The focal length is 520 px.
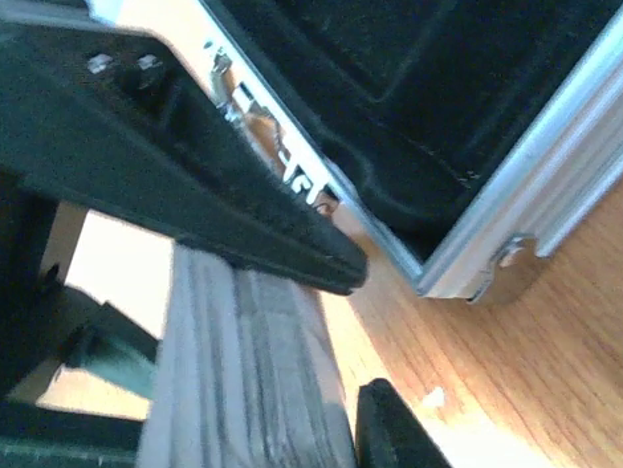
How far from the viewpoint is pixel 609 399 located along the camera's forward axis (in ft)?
0.337

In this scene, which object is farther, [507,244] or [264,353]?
[507,244]

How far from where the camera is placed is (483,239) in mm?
97

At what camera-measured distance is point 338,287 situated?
10.2cm

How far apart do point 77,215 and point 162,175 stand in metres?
0.073

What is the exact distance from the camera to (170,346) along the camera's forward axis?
0.074 m

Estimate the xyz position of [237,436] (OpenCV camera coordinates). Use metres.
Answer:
(-0.010, 0.027, 0.068)

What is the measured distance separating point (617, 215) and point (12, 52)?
11.3cm

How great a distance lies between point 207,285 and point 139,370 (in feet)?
0.231

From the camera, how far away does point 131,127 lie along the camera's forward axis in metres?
0.080

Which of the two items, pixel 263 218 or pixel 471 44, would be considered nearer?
pixel 263 218

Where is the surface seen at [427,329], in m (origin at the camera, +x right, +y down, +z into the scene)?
(0.031, 0.025, 0.140)

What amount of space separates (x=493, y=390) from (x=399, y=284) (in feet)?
0.128

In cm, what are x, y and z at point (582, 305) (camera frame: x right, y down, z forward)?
(5.7, 1.5, 10.9)

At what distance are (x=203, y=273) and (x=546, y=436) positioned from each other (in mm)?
81

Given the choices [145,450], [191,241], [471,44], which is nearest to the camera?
[145,450]

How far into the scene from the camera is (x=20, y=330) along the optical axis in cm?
13.1

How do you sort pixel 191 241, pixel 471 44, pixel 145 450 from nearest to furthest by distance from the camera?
pixel 145 450 < pixel 191 241 < pixel 471 44

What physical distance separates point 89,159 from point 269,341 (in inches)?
1.57

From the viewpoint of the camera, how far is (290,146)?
0.144 meters

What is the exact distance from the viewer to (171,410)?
66 millimetres

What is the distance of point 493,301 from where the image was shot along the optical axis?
11.8 centimetres
